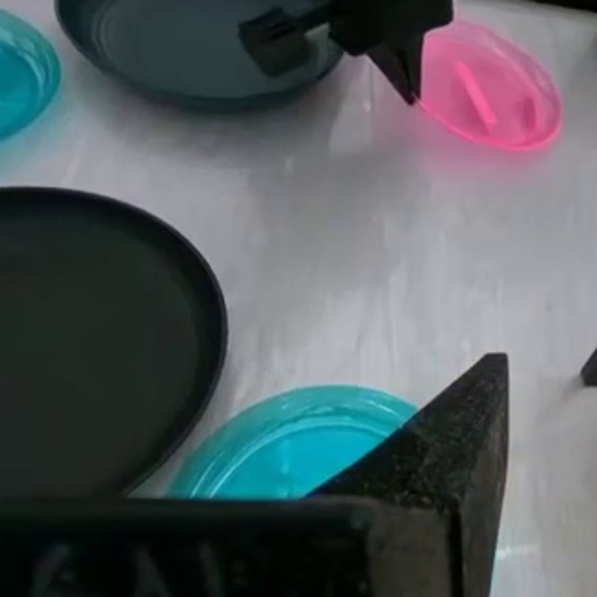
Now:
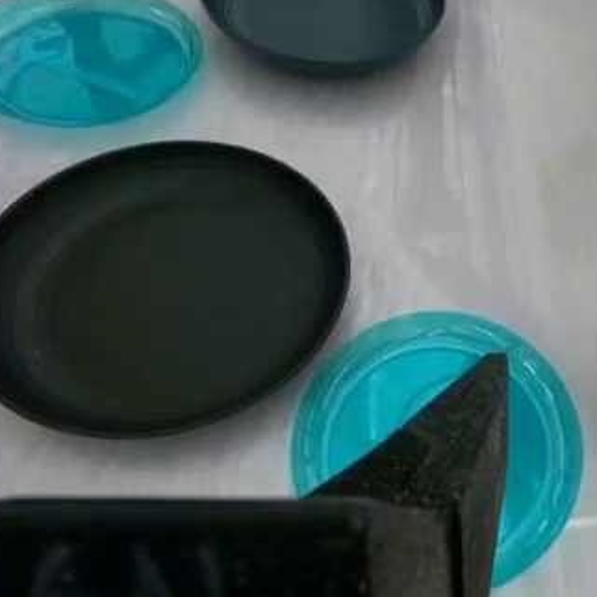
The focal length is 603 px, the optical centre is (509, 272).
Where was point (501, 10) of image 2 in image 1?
hidden
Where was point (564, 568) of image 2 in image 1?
out of view
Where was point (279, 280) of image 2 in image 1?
[141, 354]
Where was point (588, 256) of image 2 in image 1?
[498, 315]
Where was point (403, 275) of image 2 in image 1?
[292, 342]
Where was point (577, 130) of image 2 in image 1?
[488, 176]
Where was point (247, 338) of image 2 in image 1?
[97, 427]
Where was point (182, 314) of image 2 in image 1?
[14, 400]
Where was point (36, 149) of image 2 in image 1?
out of view
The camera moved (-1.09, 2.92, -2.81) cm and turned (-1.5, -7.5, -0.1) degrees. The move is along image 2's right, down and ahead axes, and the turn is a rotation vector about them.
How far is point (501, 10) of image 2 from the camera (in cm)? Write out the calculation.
Same point in image 1: hidden, so can't triangulate
Estimated depth ≈ 57.6 cm
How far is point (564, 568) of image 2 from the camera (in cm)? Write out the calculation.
Same point in image 1: out of view, so can't triangulate
Estimated depth ≈ 31.3 cm
